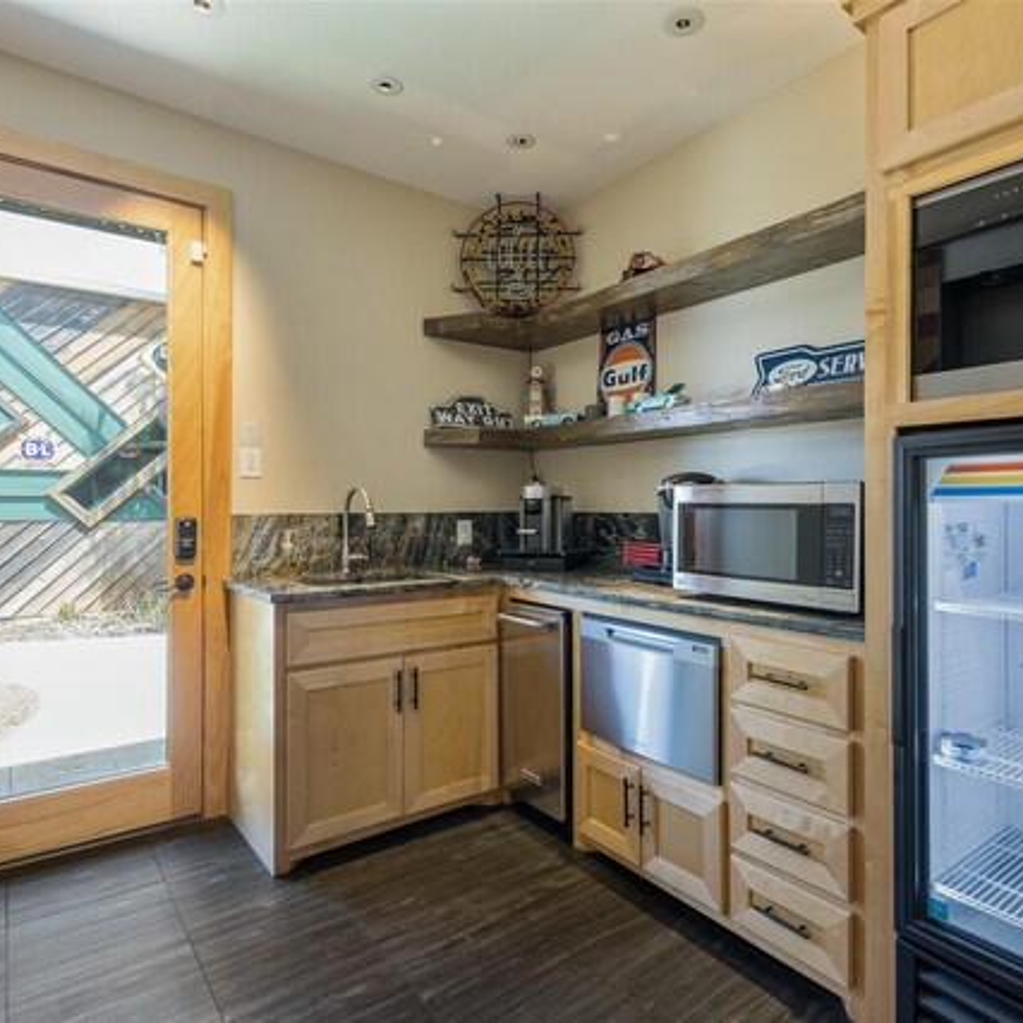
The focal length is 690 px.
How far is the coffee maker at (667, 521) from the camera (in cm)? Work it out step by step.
Opposite edges: (712, 475), (661, 569)
True size ≈ 39.4 cm
Size in pixels = sqrt((712 - 661)^2 + (569 - 475)^2) = 107 px
Depth = focal length * true size / size in pixels = 690 * 39.4 / 107 = 254.1 cm
